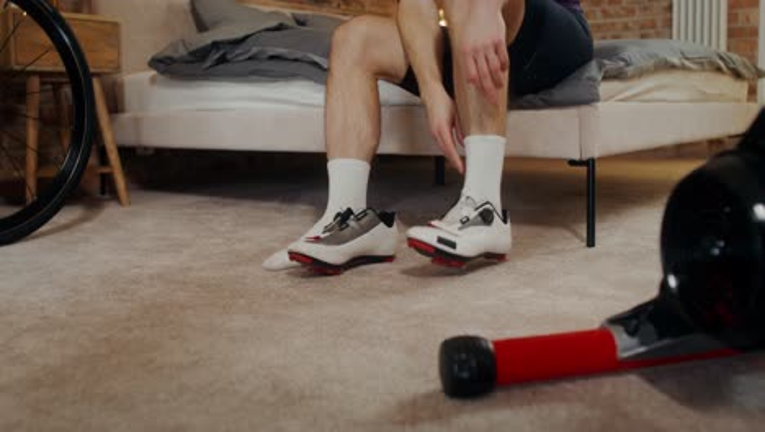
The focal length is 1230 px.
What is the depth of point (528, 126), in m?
3.032
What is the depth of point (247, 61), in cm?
371.6
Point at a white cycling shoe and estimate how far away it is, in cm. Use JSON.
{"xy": [348, 243], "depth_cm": 257.4}
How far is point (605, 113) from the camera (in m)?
3.013
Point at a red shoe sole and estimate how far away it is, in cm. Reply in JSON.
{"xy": [335, 267], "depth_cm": 257.4}
